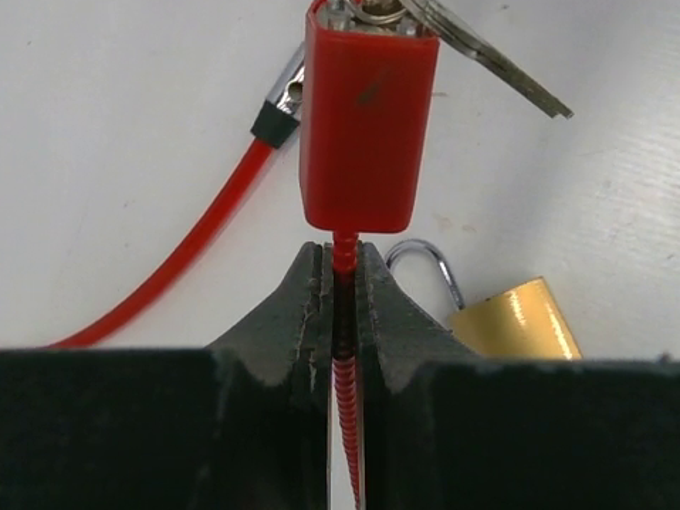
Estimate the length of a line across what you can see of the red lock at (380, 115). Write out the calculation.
Actual size ~ 1.8 cm
Endpoints: (302, 112), (425, 118)
Size in the image = sqrt((425 - 302)**2 + (118 - 112)**2) = 123 px
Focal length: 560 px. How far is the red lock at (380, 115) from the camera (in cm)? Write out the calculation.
Distance from the camera = focal length * actual size / size in the image = 560 * 1.8 / 123 = 8.2 cm
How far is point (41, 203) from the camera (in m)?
0.410
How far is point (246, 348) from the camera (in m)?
0.078
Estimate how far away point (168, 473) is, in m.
0.030
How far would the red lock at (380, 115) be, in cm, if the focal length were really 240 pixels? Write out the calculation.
Distance from the camera = focal length * actual size / size in the image = 240 * 1.8 / 123 = 3.5 cm
